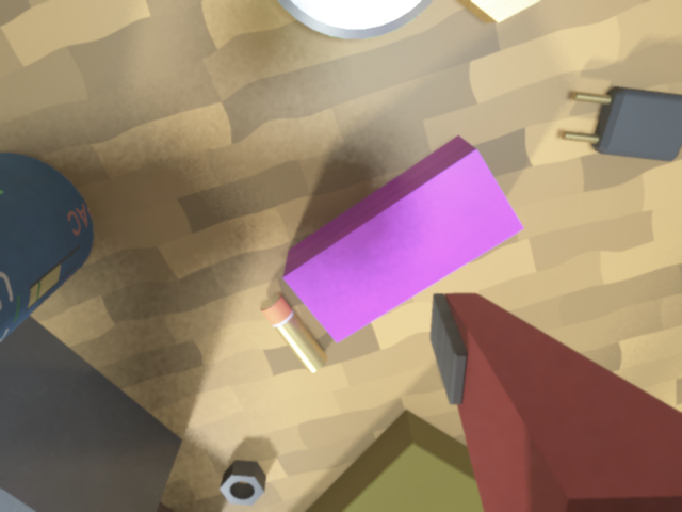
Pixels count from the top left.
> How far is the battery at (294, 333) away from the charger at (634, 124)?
20 centimeters
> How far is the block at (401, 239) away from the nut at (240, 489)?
22 centimeters
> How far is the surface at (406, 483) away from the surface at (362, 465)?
3 centimeters
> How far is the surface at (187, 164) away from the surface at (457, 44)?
15 centimeters
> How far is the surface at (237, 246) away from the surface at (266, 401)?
11 centimeters
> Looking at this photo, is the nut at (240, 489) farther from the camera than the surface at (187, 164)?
yes
